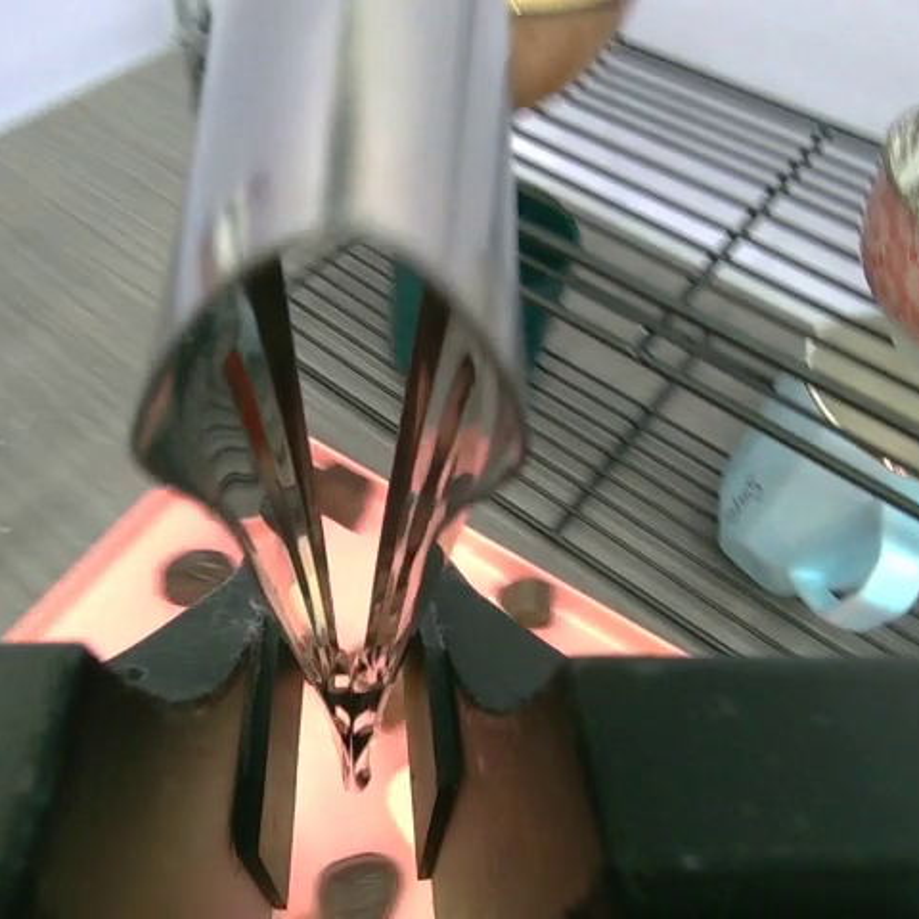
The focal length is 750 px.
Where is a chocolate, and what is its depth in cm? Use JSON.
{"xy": [198, 573], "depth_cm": 34.9}
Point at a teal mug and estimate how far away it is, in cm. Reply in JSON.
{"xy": [546, 263], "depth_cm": 35.0}
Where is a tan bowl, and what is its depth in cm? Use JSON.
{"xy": [560, 37], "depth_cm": 26.2}
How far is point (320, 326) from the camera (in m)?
0.445
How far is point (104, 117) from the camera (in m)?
0.566
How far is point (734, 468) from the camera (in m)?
0.324
